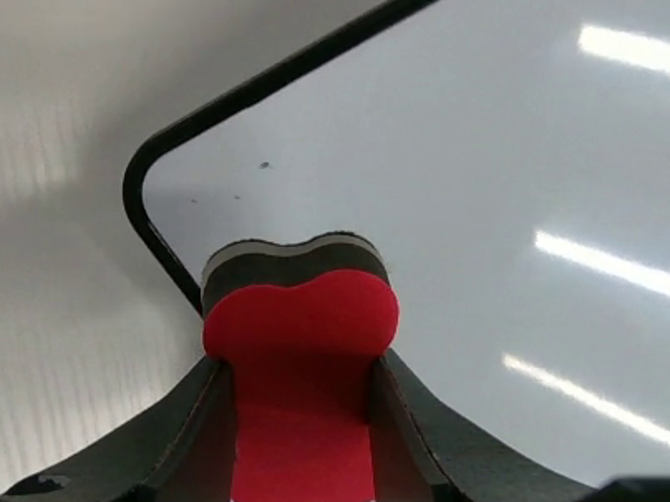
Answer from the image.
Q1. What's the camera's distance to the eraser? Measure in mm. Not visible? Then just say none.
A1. 136

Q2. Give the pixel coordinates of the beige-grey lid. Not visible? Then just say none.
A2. none

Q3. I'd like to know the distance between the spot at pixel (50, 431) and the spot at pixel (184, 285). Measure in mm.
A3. 64

